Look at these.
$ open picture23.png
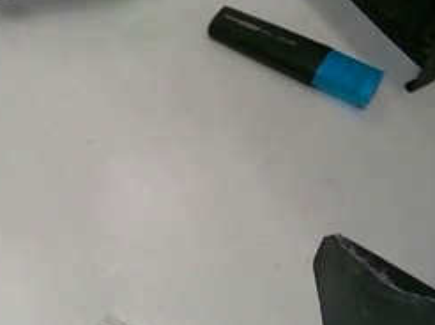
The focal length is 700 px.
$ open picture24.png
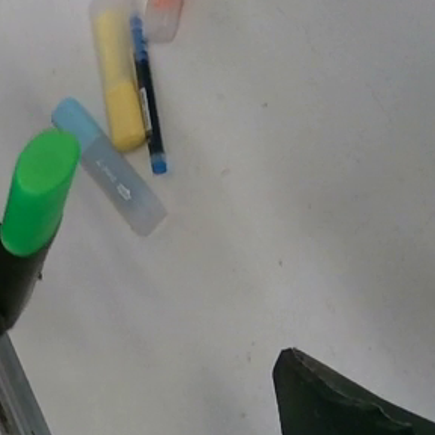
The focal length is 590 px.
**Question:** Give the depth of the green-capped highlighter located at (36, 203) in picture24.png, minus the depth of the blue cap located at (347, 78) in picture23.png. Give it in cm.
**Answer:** -22.6 cm

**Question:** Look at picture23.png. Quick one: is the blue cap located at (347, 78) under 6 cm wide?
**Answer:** yes

